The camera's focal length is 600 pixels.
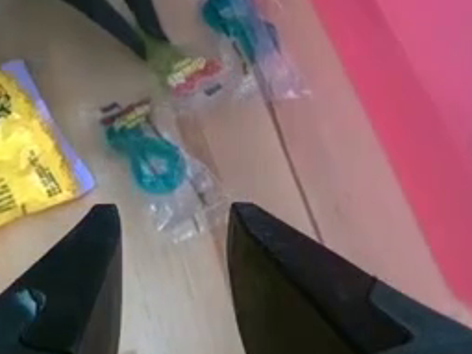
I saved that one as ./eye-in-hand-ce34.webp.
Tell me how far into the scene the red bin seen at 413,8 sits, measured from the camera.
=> Roughly 0.316 m
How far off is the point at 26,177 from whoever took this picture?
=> Roughly 0.259 m
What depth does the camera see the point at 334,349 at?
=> Roughly 0.072 m
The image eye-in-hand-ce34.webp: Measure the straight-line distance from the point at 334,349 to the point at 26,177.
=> Roughly 0.215 m
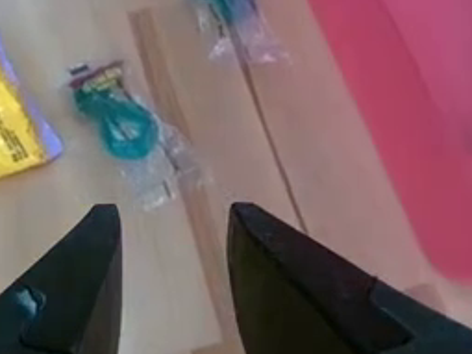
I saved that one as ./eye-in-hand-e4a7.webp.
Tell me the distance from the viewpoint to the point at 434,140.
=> Roughly 0.278 m
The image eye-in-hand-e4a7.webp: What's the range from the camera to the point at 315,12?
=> Roughly 0.292 m
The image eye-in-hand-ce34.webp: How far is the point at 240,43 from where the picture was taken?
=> Roughly 0.302 m
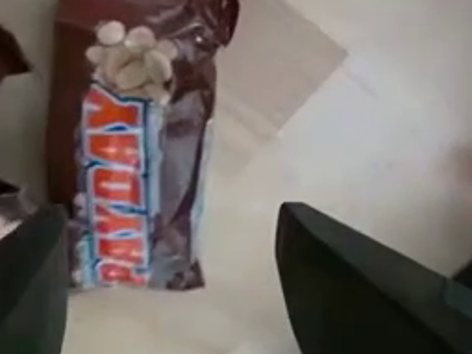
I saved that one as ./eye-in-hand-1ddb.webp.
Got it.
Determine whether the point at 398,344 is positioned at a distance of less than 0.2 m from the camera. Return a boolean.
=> True
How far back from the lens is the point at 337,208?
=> Roughly 0.174 m
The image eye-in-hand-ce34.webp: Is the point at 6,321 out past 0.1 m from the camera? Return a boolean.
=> False
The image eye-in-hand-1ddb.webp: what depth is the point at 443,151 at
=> Roughly 0.169 m
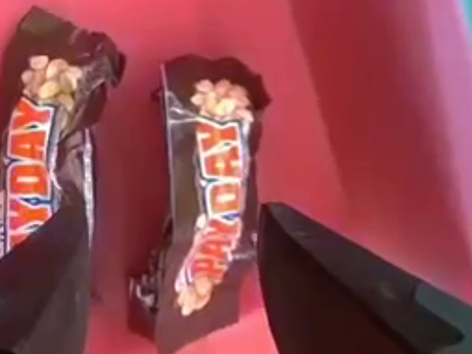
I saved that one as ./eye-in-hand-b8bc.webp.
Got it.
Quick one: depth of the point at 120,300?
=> Roughly 0.201 m
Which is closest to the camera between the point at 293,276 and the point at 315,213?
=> The point at 293,276
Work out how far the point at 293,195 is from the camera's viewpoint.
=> Roughly 0.226 m
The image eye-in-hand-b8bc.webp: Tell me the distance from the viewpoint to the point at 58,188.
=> Roughly 0.169 m
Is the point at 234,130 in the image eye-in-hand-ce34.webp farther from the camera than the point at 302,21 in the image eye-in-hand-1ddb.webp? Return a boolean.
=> True
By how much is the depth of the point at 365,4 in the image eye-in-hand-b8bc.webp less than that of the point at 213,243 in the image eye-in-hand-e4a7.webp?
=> 0.064 m
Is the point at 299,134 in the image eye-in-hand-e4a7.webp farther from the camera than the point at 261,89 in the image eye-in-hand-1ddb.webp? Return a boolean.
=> True
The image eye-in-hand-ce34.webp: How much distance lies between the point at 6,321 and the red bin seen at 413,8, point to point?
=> Roughly 0.295 m
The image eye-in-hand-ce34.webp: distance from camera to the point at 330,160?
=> Roughly 0.286 m
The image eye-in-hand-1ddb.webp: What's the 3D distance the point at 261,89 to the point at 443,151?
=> Roughly 0.054 m
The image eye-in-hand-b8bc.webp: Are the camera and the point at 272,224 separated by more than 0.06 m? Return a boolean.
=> True
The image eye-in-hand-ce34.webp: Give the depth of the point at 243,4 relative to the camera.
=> Roughly 0.307 m
